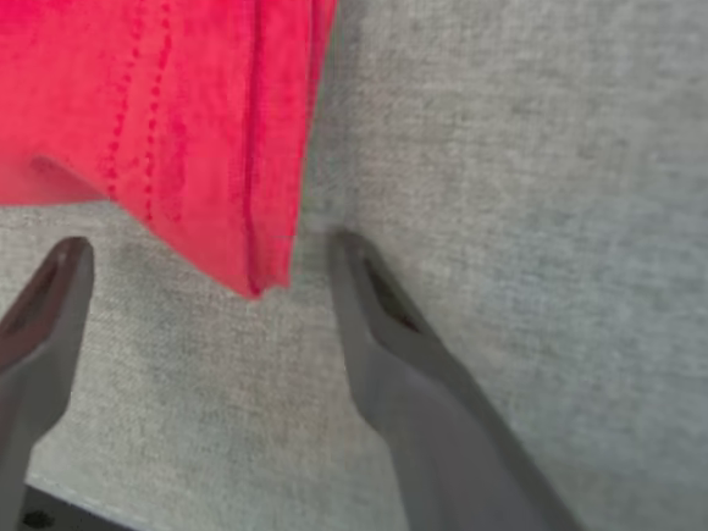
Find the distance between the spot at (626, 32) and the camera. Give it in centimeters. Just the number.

7.0

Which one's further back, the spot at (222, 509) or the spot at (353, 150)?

spot at (222, 509)

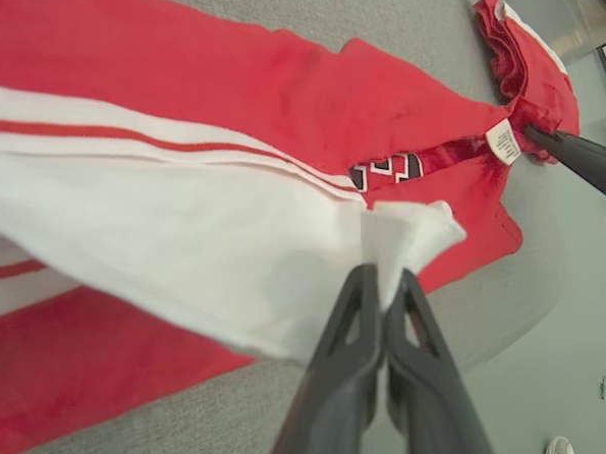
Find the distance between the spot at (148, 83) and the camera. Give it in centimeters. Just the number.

18.3

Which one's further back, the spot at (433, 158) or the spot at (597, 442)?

spot at (597, 442)

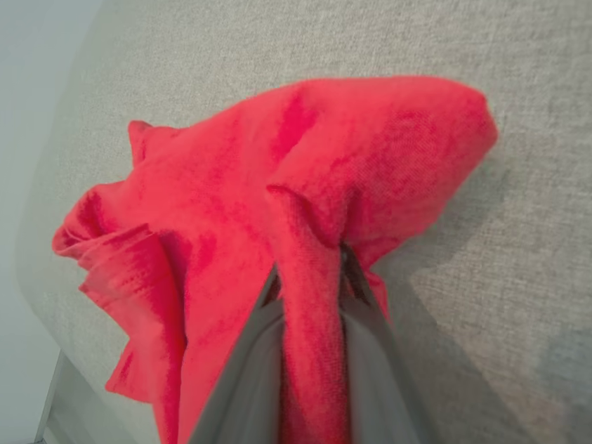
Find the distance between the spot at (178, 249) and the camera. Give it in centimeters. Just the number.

14.2

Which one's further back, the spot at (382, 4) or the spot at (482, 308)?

spot at (382, 4)

